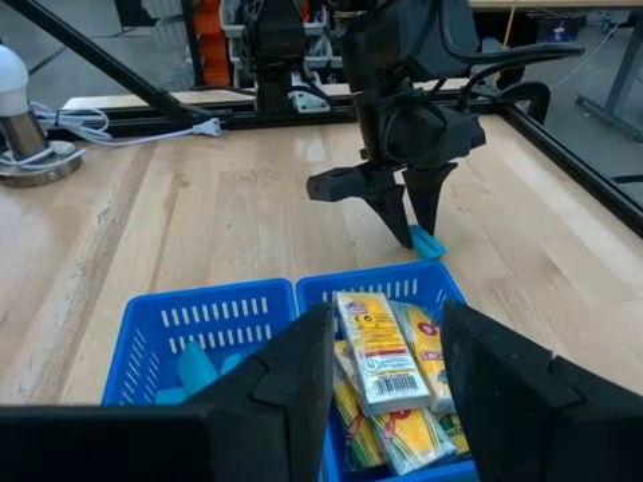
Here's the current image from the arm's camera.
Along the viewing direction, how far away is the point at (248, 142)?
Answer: 65.1 centimeters
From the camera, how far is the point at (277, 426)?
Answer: 5.4 centimeters
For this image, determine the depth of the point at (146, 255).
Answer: 44.2 centimeters
